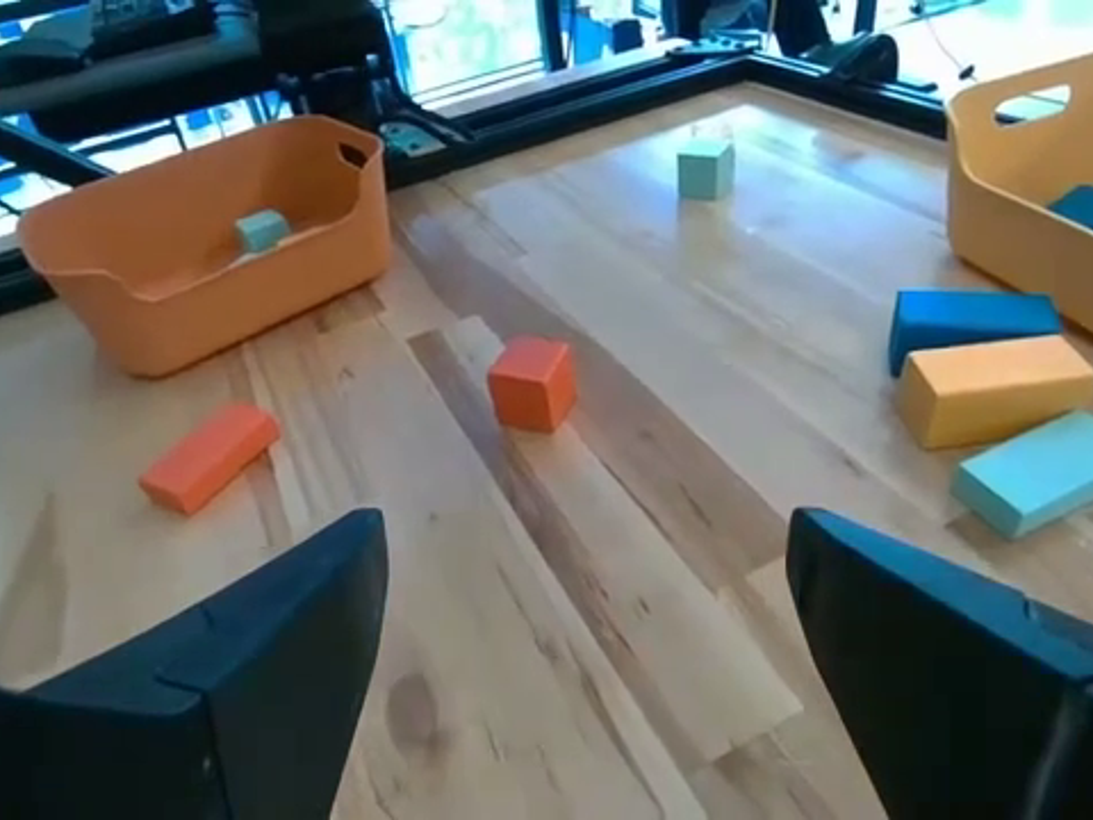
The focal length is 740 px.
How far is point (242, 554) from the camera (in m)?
0.309
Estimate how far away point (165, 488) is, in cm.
32.7
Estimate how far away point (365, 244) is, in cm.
45.7
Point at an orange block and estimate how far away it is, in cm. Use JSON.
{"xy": [217, 452], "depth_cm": 34.2}
